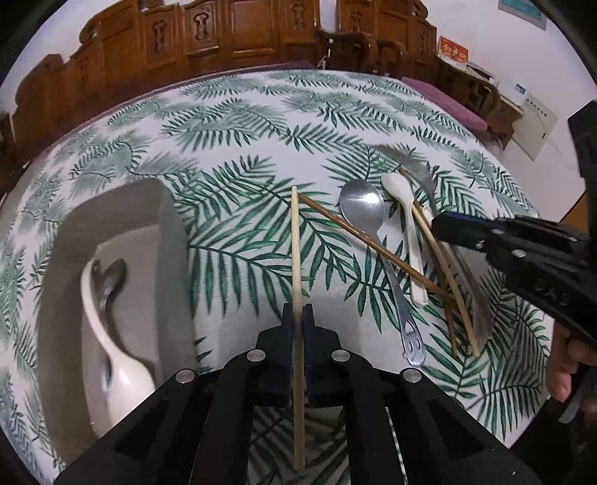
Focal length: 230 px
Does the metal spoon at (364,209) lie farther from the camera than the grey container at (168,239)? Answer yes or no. yes
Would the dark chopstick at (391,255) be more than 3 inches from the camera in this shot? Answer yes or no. yes
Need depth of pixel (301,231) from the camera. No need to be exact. 19 centimetres
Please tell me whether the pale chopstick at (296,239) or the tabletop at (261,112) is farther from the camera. the tabletop
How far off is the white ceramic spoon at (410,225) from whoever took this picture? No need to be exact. 19 centimetres
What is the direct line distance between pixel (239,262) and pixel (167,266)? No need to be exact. 6 centimetres
